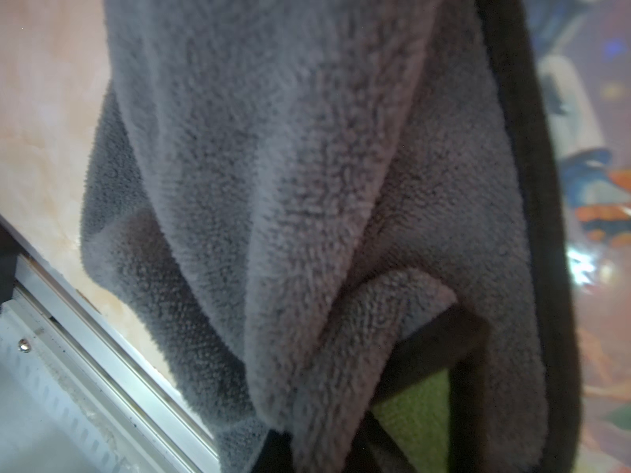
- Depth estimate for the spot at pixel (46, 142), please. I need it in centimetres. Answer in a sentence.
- From the viewpoint of this photo, the spot at pixel (46, 142) is 13.3 centimetres away.
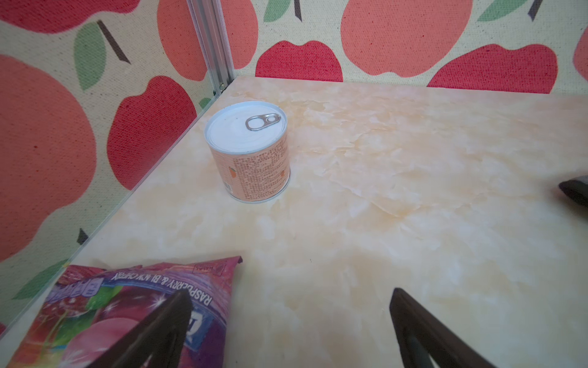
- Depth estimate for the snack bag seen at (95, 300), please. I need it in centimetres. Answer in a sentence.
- From the viewpoint of this photo, the snack bag seen at (95, 300) is 13.0 centimetres away.
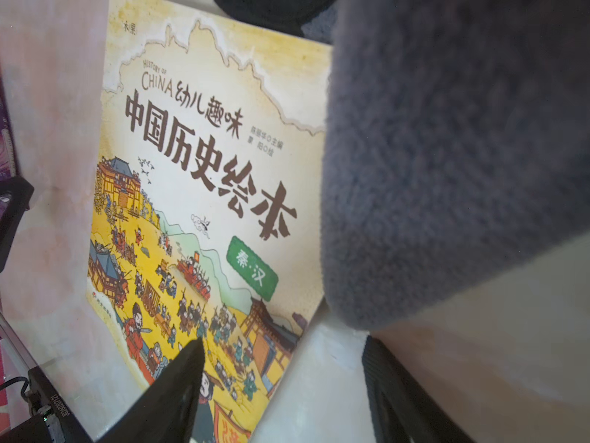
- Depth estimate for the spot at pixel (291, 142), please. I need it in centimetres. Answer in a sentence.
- From the viewpoint of this photo, the spot at pixel (291, 142) is 9.8 centimetres away.
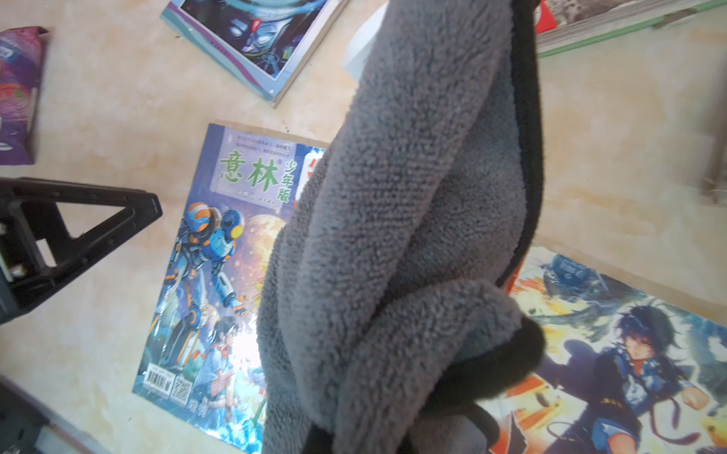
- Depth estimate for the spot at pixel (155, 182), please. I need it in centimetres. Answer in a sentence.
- From the viewpoint of this photo, the spot at pixel (155, 182) is 29.8 centimetres away.
